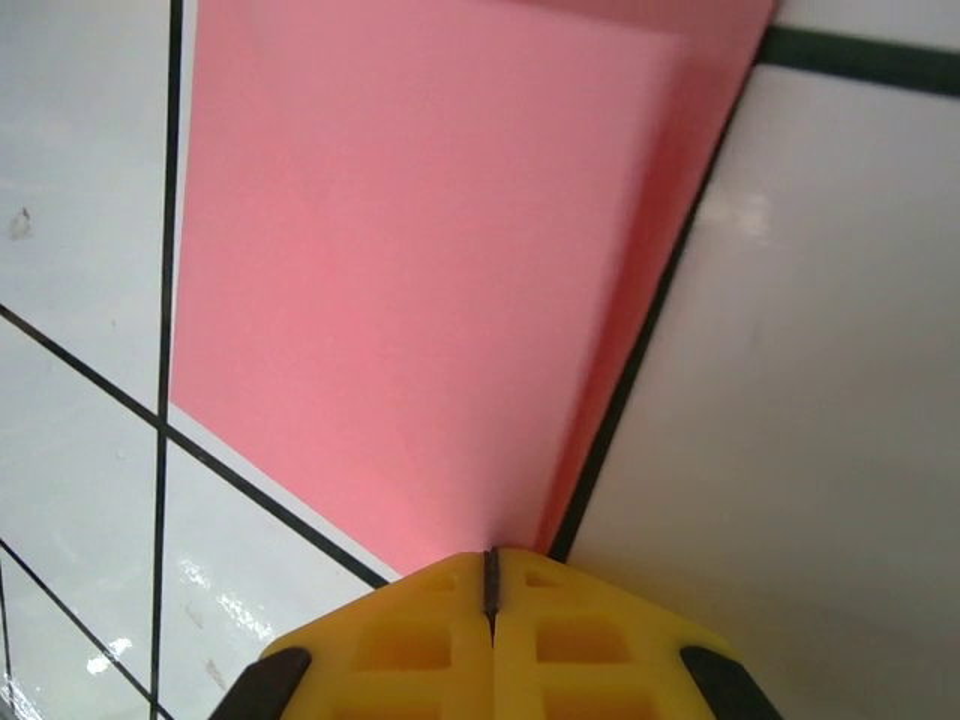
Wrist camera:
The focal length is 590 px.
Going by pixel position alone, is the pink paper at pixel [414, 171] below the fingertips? No.
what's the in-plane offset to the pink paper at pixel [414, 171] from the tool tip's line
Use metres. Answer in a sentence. That's 0.012 meters to the left and 0.059 meters up.
